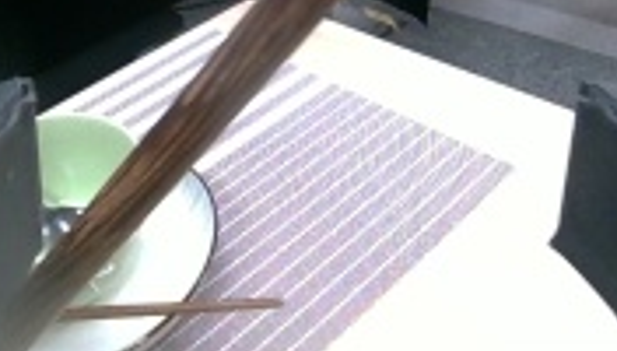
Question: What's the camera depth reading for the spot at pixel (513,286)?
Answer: About 41.0 centimeters.

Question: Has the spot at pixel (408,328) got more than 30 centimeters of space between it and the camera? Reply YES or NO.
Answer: YES

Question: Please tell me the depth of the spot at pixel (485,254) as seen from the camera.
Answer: Looks like 42.8 centimeters.

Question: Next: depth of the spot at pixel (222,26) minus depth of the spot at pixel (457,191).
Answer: The spot at pixel (222,26) is 17.8 centimeters farther back.

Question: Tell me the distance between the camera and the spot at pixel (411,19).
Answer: About 170.2 centimeters from the camera.

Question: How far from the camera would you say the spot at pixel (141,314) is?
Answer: It's roughly 36.8 centimeters from the lens.

